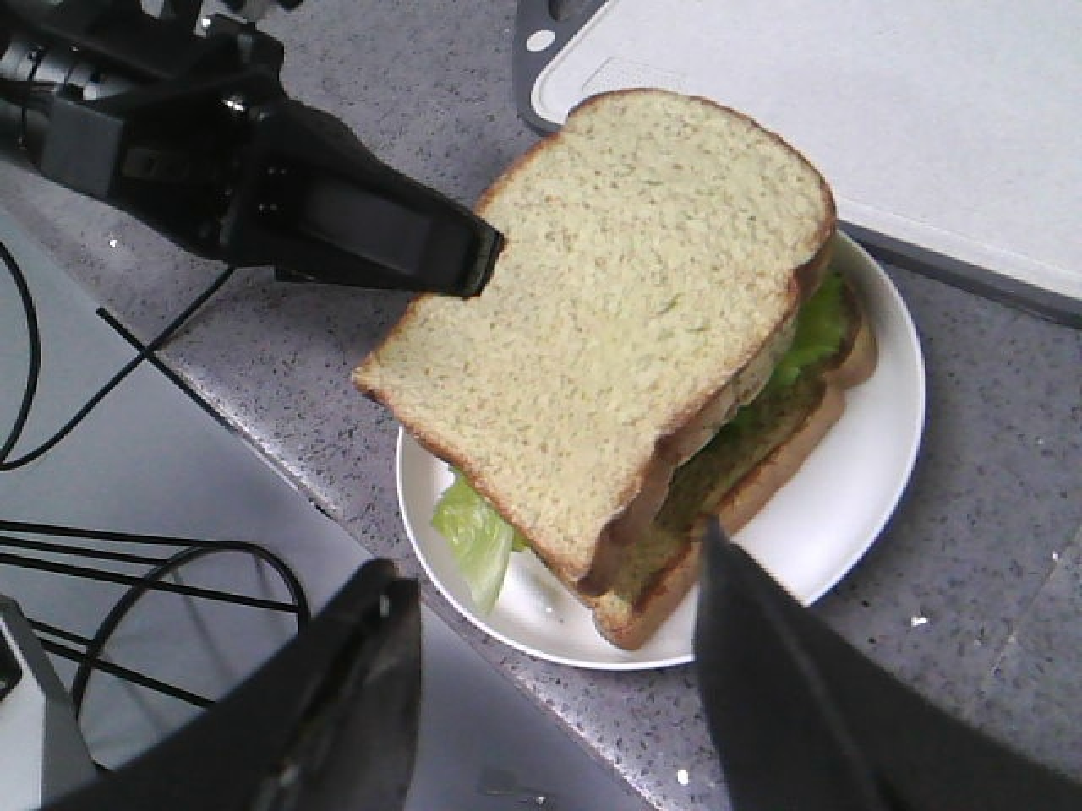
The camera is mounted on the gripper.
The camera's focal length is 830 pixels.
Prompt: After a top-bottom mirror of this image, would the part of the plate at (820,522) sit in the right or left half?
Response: Right.

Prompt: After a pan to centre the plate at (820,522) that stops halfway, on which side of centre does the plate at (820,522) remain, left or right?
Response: Right.

